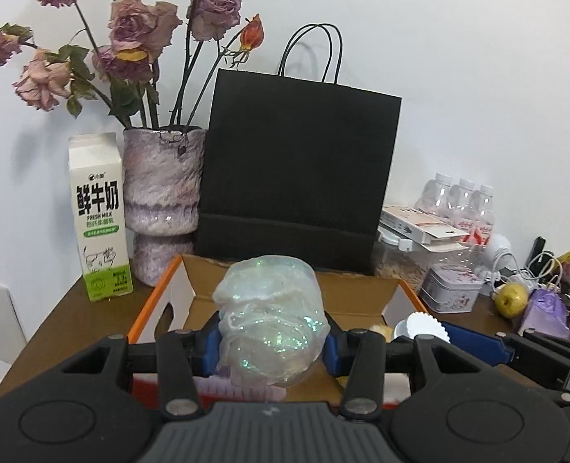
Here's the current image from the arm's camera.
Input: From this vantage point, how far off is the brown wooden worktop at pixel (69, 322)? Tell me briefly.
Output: The brown wooden worktop at pixel (69, 322) sits about 0.320 metres away.
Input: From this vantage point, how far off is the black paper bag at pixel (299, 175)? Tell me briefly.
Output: The black paper bag at pixel (299, 175) sits about 0.402 metres away.
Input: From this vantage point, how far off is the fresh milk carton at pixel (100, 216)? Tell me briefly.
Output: The fresh milk carton at pixel (100, 216) sits about 0.346 metres away.
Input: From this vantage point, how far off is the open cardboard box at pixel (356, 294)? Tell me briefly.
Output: The open cardboard box at pixel (356, 294) sits about 0.429 metres away.
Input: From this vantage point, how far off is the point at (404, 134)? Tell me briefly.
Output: The point at (404, 134) sits about 0.500 metres away.
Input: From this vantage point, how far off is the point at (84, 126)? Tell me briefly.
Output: The point at (84, 126) sits about 0.440 metres away.
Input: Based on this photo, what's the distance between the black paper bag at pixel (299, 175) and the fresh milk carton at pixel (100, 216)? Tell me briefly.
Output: Around 0.270 metres.
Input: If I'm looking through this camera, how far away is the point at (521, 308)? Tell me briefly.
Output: 0.435 metres or so.
